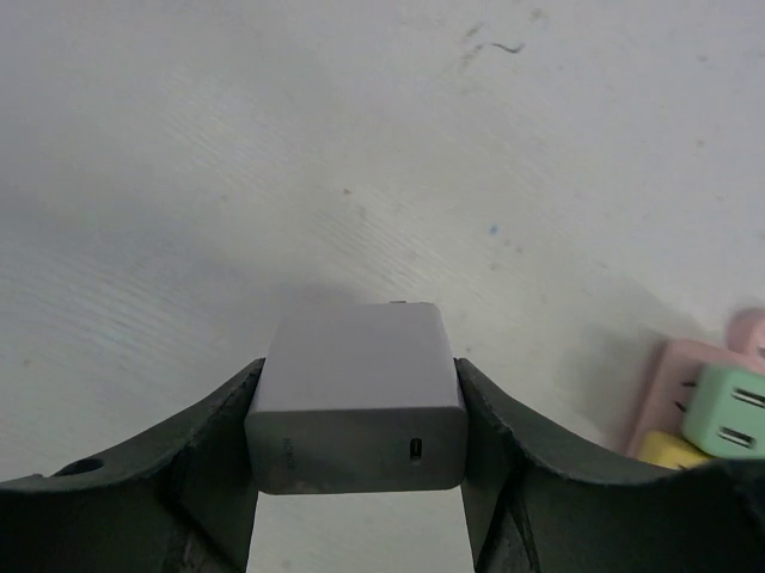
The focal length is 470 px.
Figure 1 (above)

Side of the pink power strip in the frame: right.
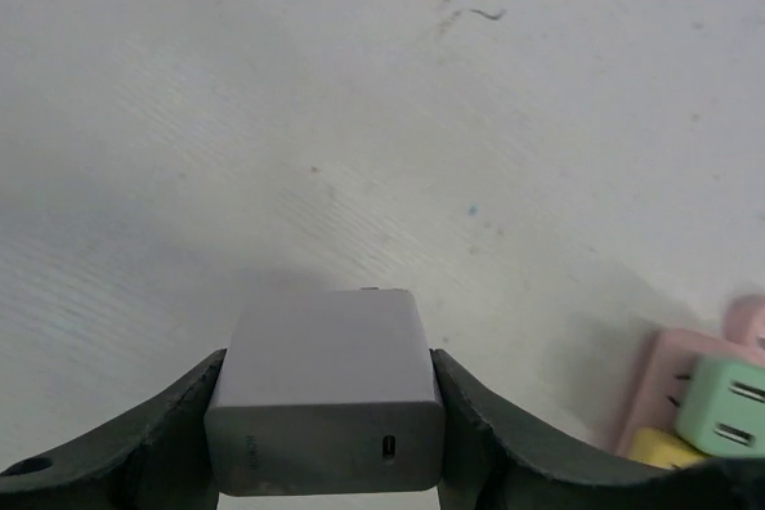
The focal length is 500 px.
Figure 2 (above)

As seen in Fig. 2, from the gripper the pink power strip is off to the right.
